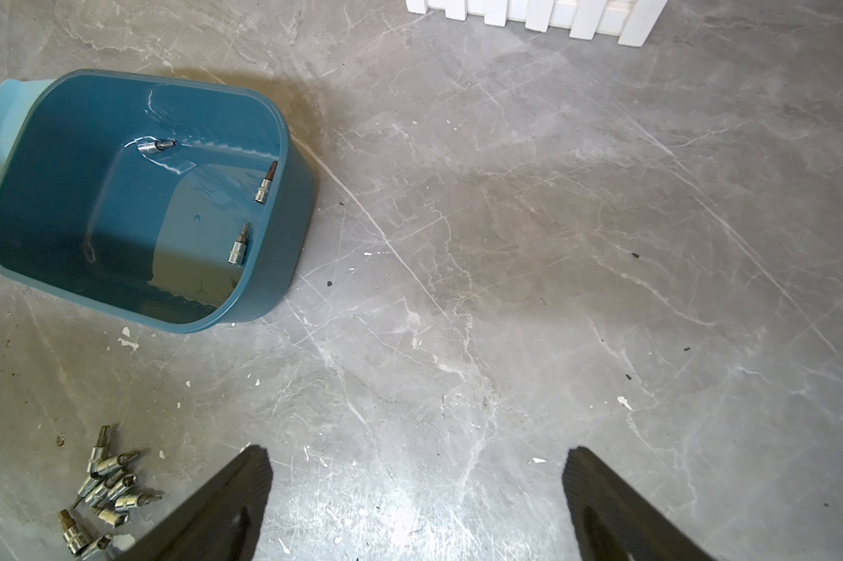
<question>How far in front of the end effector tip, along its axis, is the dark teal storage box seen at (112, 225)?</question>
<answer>approx. 23.3 cm</answer>
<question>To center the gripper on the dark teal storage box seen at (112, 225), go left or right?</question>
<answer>left</answer>
